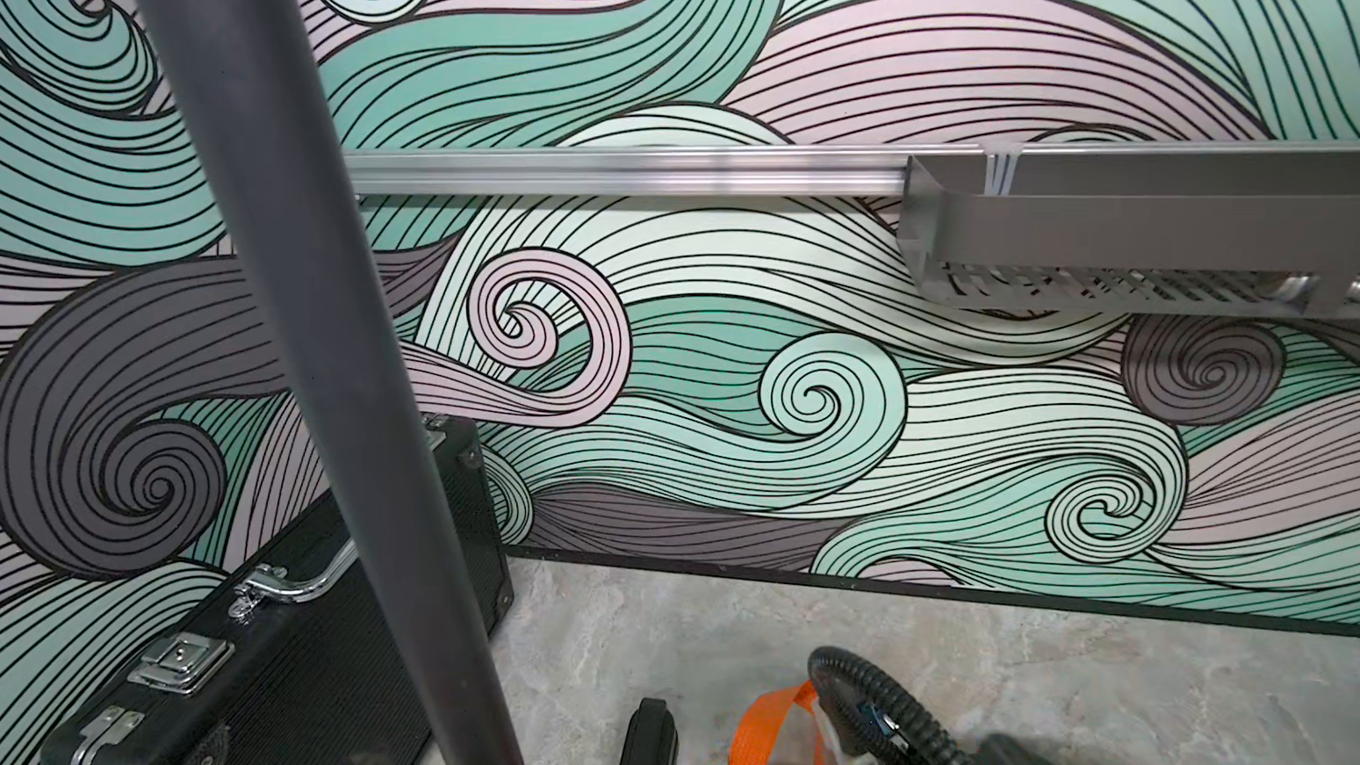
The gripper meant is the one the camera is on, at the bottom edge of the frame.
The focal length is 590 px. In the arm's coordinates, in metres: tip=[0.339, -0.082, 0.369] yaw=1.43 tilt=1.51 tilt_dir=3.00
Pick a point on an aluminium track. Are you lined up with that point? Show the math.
Aluminium track: at (627, 172)
Going straight down, the gripper lands: below the image
Gap right in the image: about -0.044 m
Gap up in the image: about 0.434 m
Image right, in the arm's axes = (cos(yaw), sin(yaw)) = (cos(1.43), sin(1.43)) = (0.140, 0.990)
Image up, in the arm's axes = (-sin(yaw), cos(yaw)) = (-0.990, 0.140)
Move = gap right * image right + gap up * image up = -0.044 * (0.140, 0.990) + 0.434 * (-0.990, 0.140) = (-0.436, 0.017) m
Goal = tip + move = (0.339, -0.082) + (-0.436, 0.017) = (-0.097, -0.065) m
Distance to move = sqrt((-0.436)^2 + 0.017^2) = 0.436 m
Lined up (within 0.02 m)? 0.436 >= 0.02, so no
